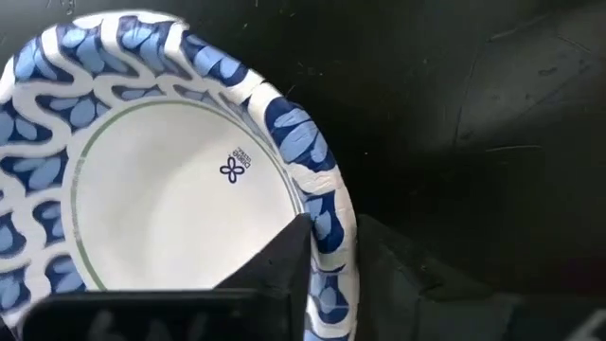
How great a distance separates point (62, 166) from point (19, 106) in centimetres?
3.3

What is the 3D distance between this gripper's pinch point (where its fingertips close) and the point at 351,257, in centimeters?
1.5

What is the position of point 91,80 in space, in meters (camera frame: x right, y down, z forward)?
(-0.092, -0.040, 0.131)

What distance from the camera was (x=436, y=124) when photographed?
132 mm

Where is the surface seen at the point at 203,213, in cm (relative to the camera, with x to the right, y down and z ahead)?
(-5.1, 2.0, 15.3)

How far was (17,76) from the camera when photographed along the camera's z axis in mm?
122

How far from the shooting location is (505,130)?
0.414 ft

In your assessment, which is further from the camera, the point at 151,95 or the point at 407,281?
the point at 151,95

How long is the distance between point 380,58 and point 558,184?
3.57 inches

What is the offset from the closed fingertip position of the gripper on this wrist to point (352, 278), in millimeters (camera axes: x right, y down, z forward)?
(5, 16, -8)

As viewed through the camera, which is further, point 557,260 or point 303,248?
point 557,260

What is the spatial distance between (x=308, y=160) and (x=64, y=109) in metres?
0.12

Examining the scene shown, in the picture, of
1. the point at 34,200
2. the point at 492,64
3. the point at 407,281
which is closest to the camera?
the point at 407,281

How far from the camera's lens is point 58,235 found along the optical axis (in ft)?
0.50

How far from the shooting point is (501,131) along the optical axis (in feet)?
0.41

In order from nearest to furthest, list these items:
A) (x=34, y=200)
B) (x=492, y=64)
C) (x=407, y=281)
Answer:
1. (x=407, y=281)
2. (x=492, y=64)
3. (x=34, y=200)

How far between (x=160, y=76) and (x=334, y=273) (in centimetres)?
10.6

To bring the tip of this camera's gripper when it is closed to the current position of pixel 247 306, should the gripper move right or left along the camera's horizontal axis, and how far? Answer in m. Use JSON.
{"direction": "left", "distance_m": 0.017}

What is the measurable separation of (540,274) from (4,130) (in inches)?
9.51

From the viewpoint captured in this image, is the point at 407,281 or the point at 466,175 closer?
the point at 407,281

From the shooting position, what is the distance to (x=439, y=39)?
0.415 ft

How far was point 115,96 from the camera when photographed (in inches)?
5.47

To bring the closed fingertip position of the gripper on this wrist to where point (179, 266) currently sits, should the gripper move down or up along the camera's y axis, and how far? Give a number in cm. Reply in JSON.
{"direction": "down", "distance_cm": 2.9}

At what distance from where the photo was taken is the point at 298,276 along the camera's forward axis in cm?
6.3

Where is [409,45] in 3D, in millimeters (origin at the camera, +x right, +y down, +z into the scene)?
(44, -54, 130)

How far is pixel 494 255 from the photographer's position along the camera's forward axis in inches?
5.37

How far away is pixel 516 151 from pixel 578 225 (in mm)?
41
